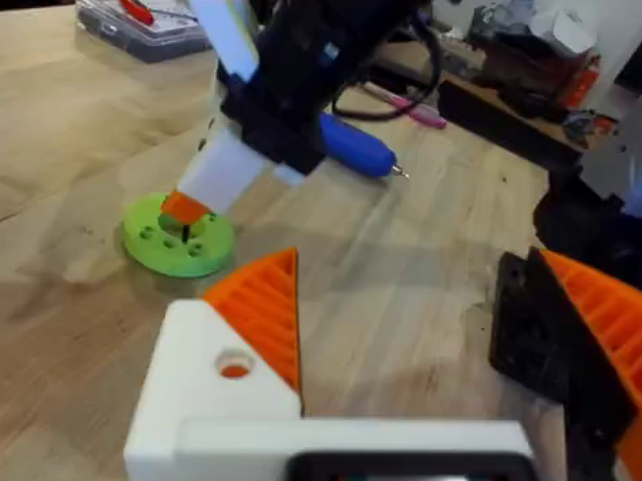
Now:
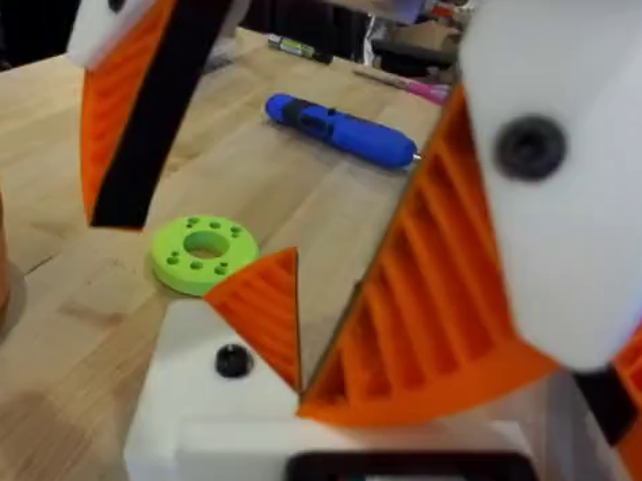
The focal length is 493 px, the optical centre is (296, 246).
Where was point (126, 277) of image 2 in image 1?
[94, 245]
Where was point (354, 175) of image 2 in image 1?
[332, 177]
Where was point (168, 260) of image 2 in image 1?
[141, 234]
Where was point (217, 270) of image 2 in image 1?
[191, 251]
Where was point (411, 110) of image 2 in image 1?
[391, 123]
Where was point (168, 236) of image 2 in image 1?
[142, 210]
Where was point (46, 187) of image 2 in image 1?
[16, 141]
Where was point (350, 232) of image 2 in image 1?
[324, 232]
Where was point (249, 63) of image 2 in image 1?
hidden
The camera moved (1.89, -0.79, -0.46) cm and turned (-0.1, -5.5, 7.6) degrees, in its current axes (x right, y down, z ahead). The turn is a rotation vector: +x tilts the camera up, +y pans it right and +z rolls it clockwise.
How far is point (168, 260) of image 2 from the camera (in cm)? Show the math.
Match in image 1: (141, 234)
Lens distortion: small
Corrected for the turn = (141, 234) rotated by (0.1, 5.5, -7.6) degrees = (191, 250)
Disparity in x = 191 - 168 = 23 px
Pixels from centre = 191 - 296 = -105 px
Depth = (focal length · move right - pixels from centre · move ahead) / disparity = (493 · 1.89 - (-105) · (-0.46)) / 23 = (931.77 - 48.3) / 23 = 883.47 / 23 = 38.4 cm
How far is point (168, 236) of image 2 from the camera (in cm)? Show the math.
Match in image 1: (142, 210)
Lens distortion: small
Corrected for the turn = (142, 210) rotated by (0.1, 5.5, -7.6) degrees = (189, 227)
Disparity in x = 189 - 168 = 21 px
Pixels from centre = 189 - 296 = -107 px
Depth = (focal length · move right - pixels from centre · move ahead) / disparity = (493 · 1.89 - (-107) · (-0.46)) / 21 = (931.77 - 49.22) / 21 = 882.55 / 21 = 42.0 cm
